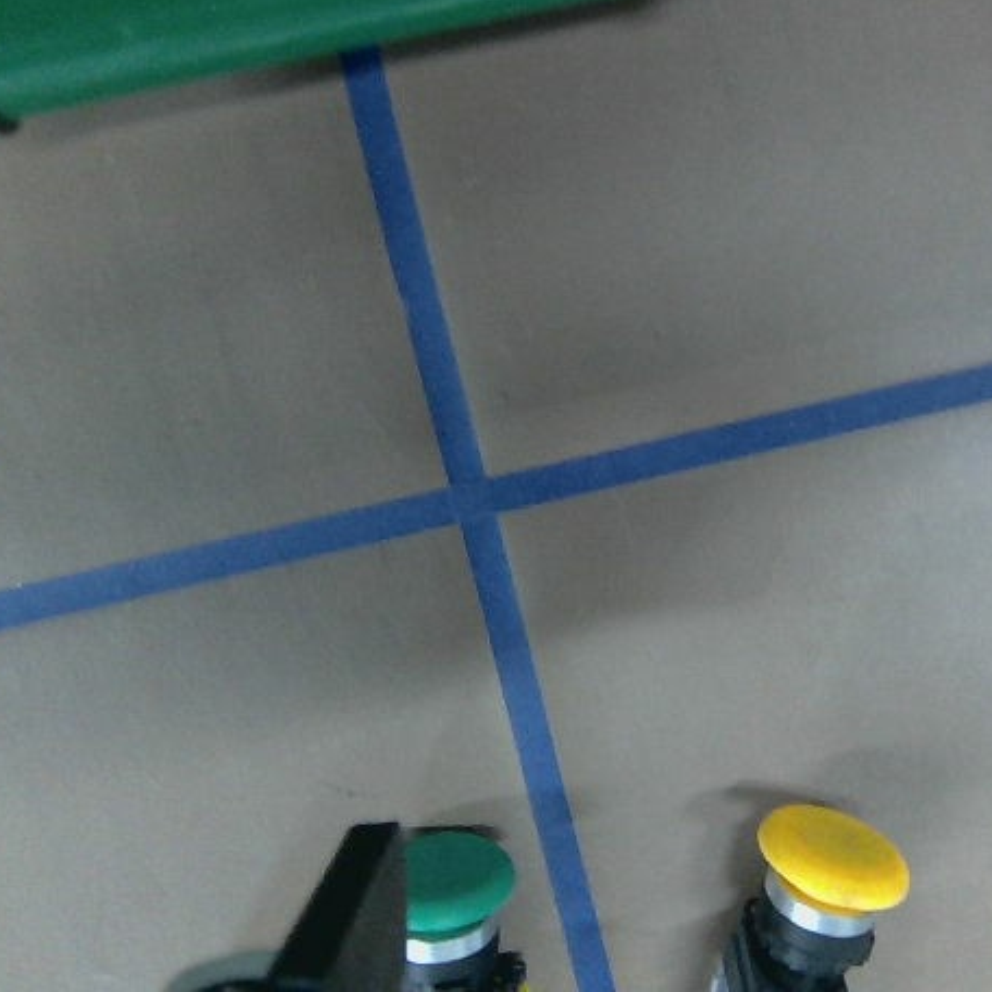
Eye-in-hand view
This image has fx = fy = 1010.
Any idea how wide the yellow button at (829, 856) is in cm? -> 3.5 centimetres.
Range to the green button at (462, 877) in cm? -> 25.3 centimetres.
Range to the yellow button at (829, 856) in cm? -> 25.9 centimetres.
